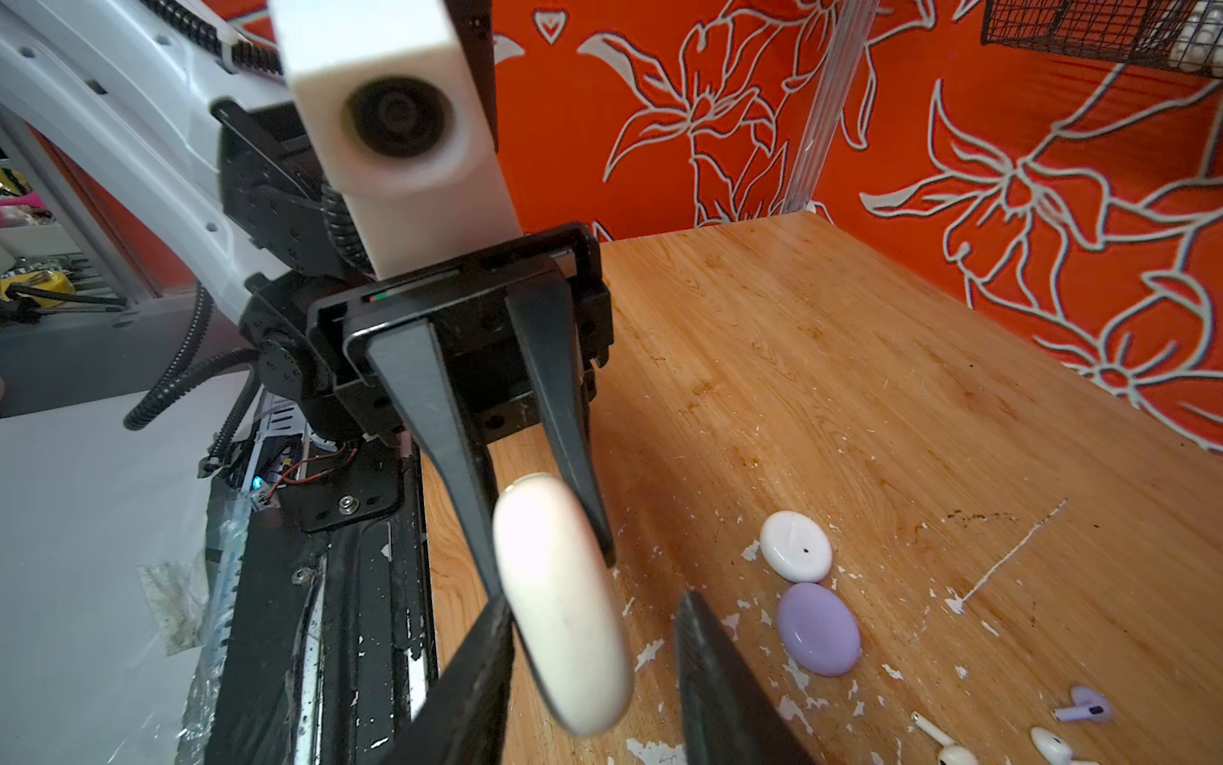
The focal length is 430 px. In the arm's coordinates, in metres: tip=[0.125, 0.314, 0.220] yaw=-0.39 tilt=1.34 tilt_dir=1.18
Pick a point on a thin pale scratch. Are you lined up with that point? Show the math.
Thin pale scratch: pixel (1005, 560)
Spot straight below the gripper: (592, 615)
Offset right in the picture: about 0.321 m
Offset up in the picture: about 0.122 m
Picture right, in the arm's axes = (cos(yaw), sin(yaw)) = (cos(-0.39), sin(-0.39)) = (0.925, -0.380)
Picture up, in the arm's axes = (-sin(yaw), cos(yaw)) = (0.380, 0.925)
Move = offset right * picture right + offset up * picture up = 0.321 * (0.925, -0.380) + 0.122 * (0.380, 0.925) = (0.343, -0.009) m
New position = tip + move = (0.125, 0.314) + (0.343, -0.009) = (0.468, 0.305) m
Distance to move = sqrt(0.343^2 + (-0.009)^2) = 0.343 m
Lined up (within 0.02 m)? 0.343 >= 0.02, so no
